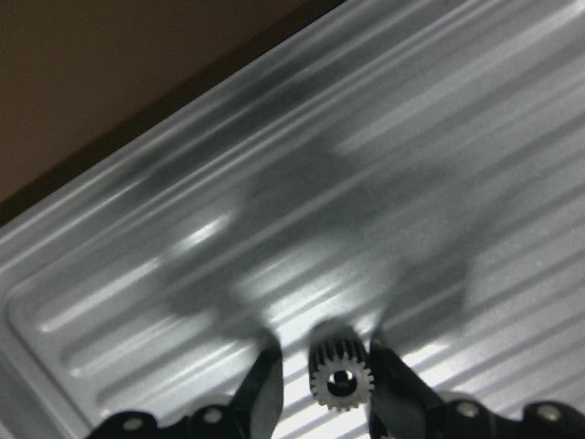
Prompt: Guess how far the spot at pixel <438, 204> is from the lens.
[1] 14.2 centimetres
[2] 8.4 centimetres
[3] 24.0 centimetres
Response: [1] 14.2 centimetres

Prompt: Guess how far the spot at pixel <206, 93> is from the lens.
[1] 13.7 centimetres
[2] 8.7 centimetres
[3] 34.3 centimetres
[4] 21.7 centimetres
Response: [1] 13.7 centimetres

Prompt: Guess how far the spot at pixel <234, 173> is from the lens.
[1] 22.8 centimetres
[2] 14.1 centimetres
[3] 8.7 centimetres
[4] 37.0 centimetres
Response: [2] 14.1 centimetres

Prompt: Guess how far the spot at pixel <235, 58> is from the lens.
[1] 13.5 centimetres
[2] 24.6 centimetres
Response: [1] 13.5 centimetres

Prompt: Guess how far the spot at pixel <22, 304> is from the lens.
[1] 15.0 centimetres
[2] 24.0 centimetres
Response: [1] 15.0 centimetres

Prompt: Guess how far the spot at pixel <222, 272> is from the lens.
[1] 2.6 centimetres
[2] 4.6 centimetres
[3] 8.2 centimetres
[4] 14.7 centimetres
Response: [4] 14.7 centimetres

